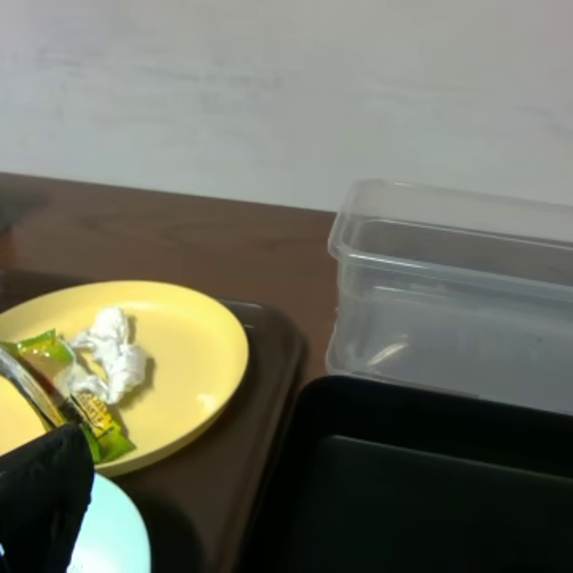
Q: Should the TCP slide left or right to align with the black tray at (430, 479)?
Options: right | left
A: right
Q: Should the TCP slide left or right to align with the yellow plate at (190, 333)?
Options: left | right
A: left
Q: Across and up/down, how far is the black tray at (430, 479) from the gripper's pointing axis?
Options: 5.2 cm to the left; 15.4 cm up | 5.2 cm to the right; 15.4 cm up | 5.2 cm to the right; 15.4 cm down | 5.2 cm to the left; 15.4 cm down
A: 5.2 cm to the right; 15.4 cm down
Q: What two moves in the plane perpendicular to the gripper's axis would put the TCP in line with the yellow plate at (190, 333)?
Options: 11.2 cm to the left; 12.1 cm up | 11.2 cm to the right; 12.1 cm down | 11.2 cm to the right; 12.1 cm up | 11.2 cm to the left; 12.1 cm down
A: 11.2 cm to the left; 12.1 cm down
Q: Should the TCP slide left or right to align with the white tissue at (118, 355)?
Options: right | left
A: left
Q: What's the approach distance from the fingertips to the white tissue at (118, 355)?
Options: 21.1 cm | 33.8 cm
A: 21.1 cm
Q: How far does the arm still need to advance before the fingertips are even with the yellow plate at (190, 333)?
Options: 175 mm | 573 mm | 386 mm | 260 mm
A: 260 mm
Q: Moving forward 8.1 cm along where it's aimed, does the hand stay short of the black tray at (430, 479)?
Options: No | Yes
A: Yes
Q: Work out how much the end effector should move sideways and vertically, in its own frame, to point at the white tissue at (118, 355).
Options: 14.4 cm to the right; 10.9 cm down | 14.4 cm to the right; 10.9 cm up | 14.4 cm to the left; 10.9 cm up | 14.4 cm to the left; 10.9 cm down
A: 14.4 cm to the left; 10.9 cm down
